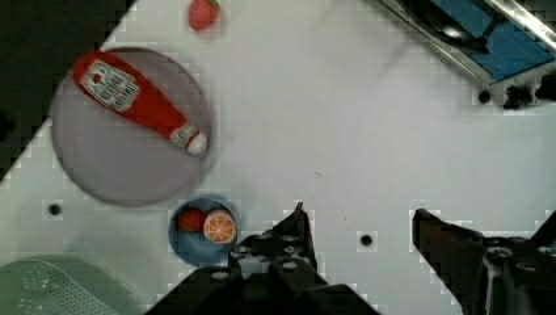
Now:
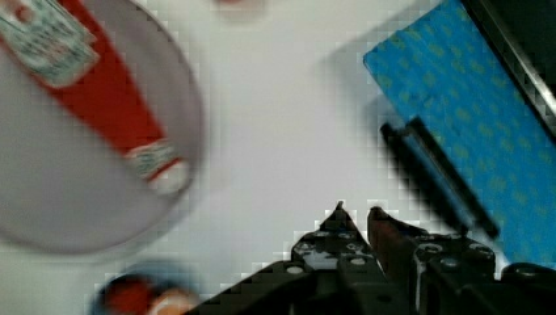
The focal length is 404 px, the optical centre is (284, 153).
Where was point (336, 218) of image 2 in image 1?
on the gripper
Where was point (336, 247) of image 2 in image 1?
on the gripper
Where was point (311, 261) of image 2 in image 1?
on the gripper
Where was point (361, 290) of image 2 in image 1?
on the gripper
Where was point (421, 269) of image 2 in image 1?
on the gripper
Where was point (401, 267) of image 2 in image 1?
on the gripper
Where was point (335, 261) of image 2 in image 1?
on the gripper
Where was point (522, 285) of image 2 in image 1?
on the gripper
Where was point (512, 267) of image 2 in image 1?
on the gripper
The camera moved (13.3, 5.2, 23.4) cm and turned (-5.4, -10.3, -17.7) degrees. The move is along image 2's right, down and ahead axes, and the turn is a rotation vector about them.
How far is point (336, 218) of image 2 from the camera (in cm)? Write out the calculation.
In image 1: it moves with the camera, so can't triangulate
Depth ≈ 15.6 cm
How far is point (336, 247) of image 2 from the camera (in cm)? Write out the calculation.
In image 1: it moves with the camera, so can't triangulate
Depth ≈ 12.9 cm
